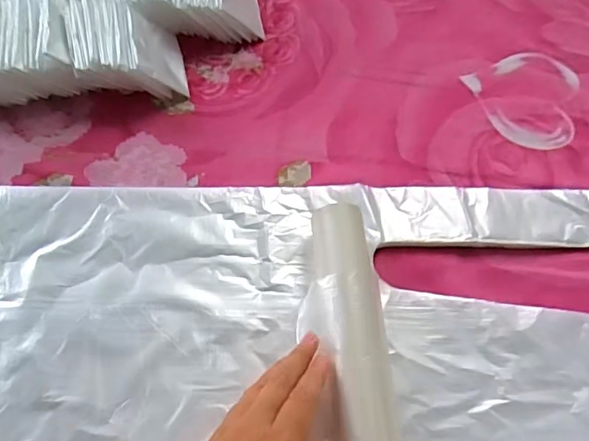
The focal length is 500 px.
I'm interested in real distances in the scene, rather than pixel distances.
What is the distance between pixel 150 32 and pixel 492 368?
1.335ft

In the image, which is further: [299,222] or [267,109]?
[267,109]

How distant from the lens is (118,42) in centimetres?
44.3

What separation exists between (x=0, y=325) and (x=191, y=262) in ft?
0.483

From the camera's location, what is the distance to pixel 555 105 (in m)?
0.540

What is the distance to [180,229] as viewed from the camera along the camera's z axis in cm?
39.8

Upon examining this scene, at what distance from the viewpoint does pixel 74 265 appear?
36.6cm

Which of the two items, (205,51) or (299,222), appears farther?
(205,51)

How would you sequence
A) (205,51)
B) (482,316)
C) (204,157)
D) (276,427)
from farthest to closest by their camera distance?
(205,51) → (204,157) → (482,316) → (276,427)

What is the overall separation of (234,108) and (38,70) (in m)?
0.178

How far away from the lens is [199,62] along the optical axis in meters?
0.503

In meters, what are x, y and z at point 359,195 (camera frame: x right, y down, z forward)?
(0.051, -0.020, 0.438)

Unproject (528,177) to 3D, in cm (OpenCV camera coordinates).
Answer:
(20.3, -3.6, 48.9)

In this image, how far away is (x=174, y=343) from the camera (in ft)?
1.149

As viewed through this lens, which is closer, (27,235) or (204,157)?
(27,235)

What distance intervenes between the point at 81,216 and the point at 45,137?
0.097 meters

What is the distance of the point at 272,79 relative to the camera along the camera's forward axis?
508 mm

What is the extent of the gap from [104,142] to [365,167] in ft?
0.766

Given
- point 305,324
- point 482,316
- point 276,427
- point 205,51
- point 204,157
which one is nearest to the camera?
point 276,427

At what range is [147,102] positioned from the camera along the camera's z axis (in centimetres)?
46.5

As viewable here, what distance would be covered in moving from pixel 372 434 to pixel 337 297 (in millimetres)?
94

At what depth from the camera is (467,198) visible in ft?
1.480

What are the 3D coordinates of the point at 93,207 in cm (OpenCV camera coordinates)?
(-16.3, -1.1, 39.0)
